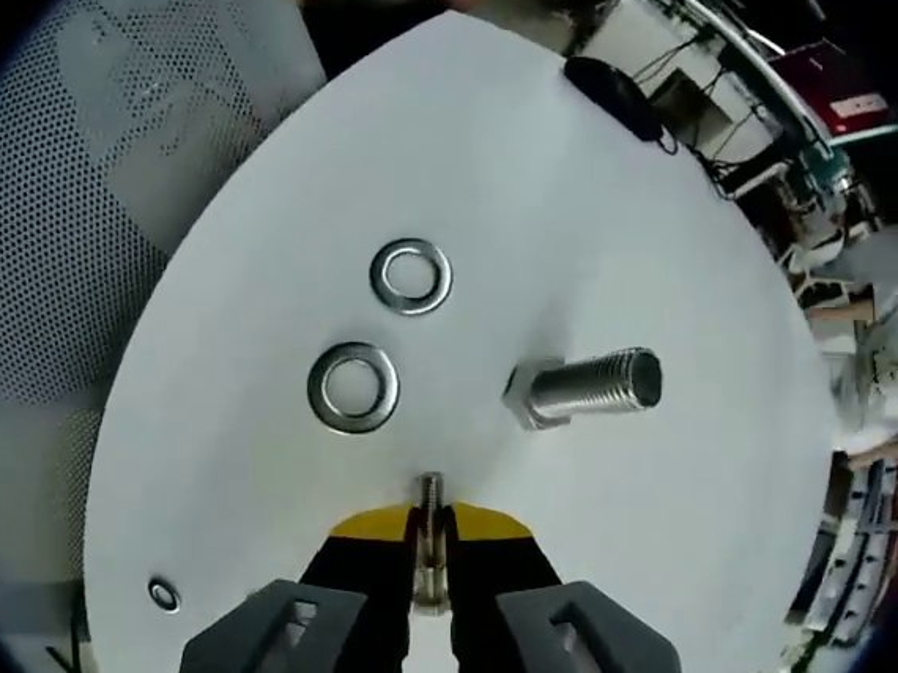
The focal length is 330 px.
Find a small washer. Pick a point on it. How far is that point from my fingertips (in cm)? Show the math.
Where the fingertips would meet: pixel (444, 494), depth ≈ 12.8 cm
Small washer: pixel (410, 306), depth ≈ 14.0 cm
Ahead = object depth - fingertip depth = 14.0 - 12.8 = 1.2 cm
Right of the fingertips ≈ -1.4 cm
Down from the fingertips ≈ -7.7 cm
Distance = sqrt(ahead^2 + right^2 + down^2) = sqrt(1.2^2 + (-1.4)^2 + (-7.7)^2) = 7.9 cm
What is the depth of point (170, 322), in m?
0.122
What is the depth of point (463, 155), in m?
0.162
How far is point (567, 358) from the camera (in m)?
0.152
